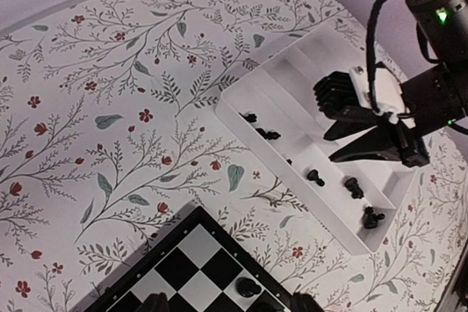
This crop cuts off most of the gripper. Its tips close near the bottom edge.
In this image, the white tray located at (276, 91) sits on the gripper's right.
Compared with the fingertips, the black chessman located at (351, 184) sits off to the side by 16.0 cm right.
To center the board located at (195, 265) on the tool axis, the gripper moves 3.4 cm left and 12.8 cm down.
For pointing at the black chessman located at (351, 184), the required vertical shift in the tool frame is down.
